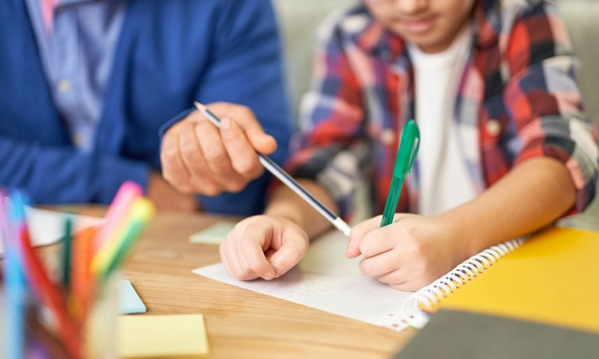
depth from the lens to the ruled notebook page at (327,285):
83.0 cm
